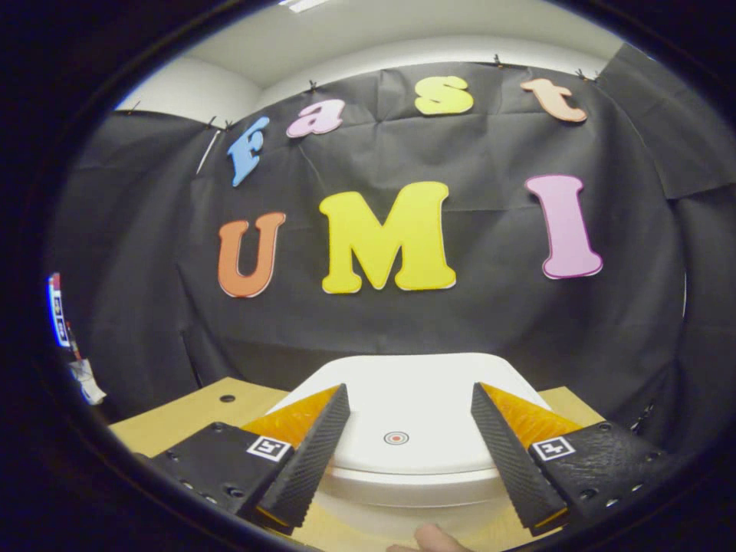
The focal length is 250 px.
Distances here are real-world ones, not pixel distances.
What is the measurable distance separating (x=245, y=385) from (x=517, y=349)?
90.9cm

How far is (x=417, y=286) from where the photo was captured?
595 mm

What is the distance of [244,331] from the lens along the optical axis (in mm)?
755

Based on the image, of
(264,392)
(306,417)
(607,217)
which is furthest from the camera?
(264,392)

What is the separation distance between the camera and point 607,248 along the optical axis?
0.40 metres

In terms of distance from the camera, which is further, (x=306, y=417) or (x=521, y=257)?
(x=521, y=257)

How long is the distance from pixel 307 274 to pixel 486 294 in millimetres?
482

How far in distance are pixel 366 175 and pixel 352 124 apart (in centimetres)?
26.0

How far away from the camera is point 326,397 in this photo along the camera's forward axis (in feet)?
0.45

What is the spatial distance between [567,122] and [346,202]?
0.76 m

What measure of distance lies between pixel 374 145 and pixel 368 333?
2.017ft

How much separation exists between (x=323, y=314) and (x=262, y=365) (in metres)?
0.33

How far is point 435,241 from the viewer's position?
58.4cm

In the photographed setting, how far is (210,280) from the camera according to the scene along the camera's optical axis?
2.671 feet

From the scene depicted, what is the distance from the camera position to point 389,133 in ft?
2.09

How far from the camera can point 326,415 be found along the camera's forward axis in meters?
0.11

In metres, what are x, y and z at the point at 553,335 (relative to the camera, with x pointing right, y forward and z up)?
(0.459, 0.469, -0.170)

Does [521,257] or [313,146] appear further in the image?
[313,146]

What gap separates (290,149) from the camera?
29.29 inches

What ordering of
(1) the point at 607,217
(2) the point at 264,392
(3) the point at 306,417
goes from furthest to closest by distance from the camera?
(2) the point at 264,392, (1) the point at 607,217, (3) the point at 306,417

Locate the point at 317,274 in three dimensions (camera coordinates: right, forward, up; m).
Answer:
(-0.142, 0.680, 0.004)

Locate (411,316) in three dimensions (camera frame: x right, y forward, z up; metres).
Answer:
(0.107, 0.598, -0.114)

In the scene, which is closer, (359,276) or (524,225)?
(524,225)
